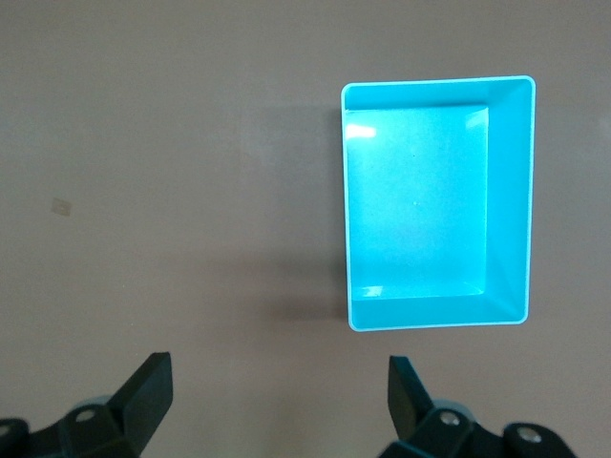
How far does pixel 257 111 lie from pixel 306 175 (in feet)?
0.40

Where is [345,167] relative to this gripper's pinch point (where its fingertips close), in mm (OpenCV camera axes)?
(58, -140, 307)

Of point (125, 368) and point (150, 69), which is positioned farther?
point (125, 368)

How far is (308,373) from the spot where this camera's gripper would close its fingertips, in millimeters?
477

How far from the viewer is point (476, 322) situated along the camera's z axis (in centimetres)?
49.9

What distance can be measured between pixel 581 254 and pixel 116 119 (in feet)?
2.47

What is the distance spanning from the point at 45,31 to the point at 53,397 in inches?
22.89

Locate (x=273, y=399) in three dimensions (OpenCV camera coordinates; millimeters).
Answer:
(-57, 282, 613)

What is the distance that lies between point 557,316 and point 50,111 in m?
0.86

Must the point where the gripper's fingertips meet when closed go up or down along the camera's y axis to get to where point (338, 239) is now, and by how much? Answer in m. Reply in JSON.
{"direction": "up", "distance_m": 0.045}

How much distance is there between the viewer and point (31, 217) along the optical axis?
57.6cm

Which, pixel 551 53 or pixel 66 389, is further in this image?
pixel 66 389

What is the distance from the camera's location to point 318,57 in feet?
1.79

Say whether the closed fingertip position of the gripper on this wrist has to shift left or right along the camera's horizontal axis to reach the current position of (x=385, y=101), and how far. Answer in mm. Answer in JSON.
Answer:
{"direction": "right", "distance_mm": 120}

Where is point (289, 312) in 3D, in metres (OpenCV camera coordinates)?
(-0.029, 0.132, 0.594)

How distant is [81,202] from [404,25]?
0.56 metres

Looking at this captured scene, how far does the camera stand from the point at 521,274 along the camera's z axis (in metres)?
0.49

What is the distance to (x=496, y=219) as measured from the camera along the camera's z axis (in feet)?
1.80

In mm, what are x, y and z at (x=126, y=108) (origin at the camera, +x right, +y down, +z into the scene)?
(-274, -185, 555)

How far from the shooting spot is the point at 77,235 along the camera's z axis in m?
0.58

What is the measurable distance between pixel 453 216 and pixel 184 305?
0.45 metres

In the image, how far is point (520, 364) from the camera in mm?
604

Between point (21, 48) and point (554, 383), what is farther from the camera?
point (554, 383)

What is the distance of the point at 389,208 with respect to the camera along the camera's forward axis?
0.57m

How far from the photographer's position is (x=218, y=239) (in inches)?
22.83
